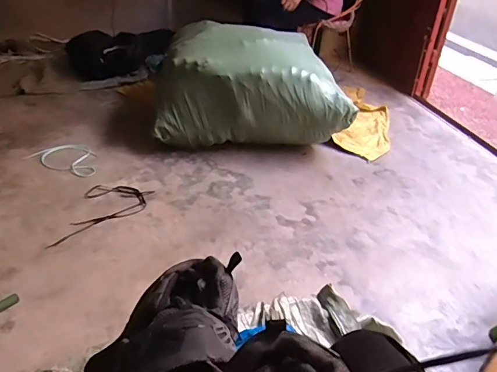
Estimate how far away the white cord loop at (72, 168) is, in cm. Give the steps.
Opposite edges: (27, 156), (95, 173)
Real span ≈ 26.3 cm
Span in the image = √((95 - 27)² + (173 - 156)²) = 70 px
Focal length ≈ 440 px
Depth = focal length × real span / span in the image = 440 × 26.3 / 70 = 165.3 cm
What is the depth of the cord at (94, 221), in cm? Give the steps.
Opposite edges: (46, 247), (145, 207)
Real span ≈ 33.3 cm
Span in the image = √((145 - 46)² + (247 - 207)²) = 107 px
Depth = focal length × real span / span in the image = 440 × 33.3 / 107 = 136.9 cm
